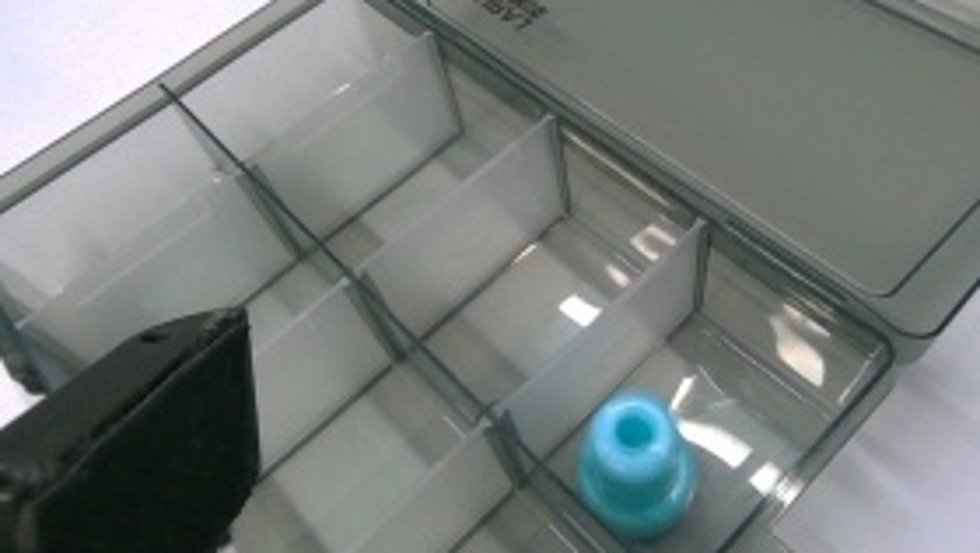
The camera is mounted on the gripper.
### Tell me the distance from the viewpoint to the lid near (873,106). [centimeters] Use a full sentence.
The camera sees the lid near (873,106) at a depth of 22 centimeters.

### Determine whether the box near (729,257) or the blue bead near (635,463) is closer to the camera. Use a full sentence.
Checking the box near (729,257) against the blue bead near (635,463), the one with less depth is the blue bead.

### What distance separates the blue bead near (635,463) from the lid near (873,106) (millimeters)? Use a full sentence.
The lid near (873,106) lies at a distance from the blue bead near (635,463) of about 141 millimeters.

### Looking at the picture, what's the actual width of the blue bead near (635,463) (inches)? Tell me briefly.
For the blue bead near (635,463), the width is 1 inch.

